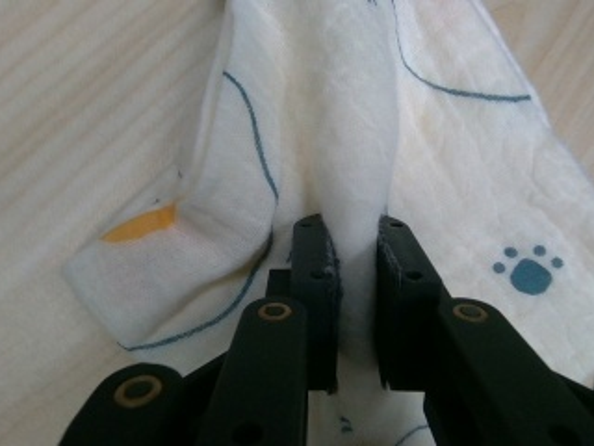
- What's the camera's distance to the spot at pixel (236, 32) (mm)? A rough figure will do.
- The distance from the camera to the spot at pixel (236, 32) is 99 mm.
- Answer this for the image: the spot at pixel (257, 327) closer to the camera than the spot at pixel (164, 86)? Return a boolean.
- True
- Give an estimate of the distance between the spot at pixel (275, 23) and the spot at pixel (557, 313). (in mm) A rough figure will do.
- Straight-line distance, the spot at pixel (275, 23) to the spot at pixel (557, 313): 103 mm.
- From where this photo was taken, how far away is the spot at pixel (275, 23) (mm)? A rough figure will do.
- The spot at pixel (275, 23) appears at a camera distance of 101 mm.
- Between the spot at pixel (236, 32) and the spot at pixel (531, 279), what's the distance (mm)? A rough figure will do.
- Taking depth into account, the spot at pixel (236, 32) and the spot at pixel (531, 279) are 97 mm apart.
